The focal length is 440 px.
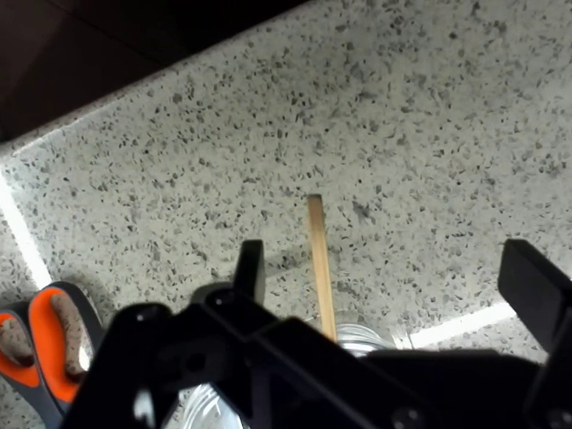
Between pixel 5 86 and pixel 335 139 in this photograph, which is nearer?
pixel 335 139

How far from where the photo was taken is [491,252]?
0.813 ft

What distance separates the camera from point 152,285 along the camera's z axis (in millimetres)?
275

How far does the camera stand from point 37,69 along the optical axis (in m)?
0.395

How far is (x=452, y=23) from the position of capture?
236 mm

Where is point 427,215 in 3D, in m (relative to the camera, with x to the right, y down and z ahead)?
(0.082, 0.001, 0.250)

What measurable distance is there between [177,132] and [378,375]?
21.6cm

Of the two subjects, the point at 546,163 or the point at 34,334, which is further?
the point at 34,334

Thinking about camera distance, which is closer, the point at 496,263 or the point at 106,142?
the point at 496,263

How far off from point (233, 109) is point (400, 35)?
4.04 inches

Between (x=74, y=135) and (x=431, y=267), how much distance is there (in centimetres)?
22.8

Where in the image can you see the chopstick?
[322, 265]

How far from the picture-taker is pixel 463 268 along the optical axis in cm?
25.1

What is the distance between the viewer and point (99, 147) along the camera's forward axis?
0.885ft

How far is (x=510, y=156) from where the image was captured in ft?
0.789

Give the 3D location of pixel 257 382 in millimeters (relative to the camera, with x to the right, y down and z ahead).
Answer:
(-6, 37, 97)

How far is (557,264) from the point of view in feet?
0.801

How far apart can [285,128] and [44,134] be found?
14.9 cm
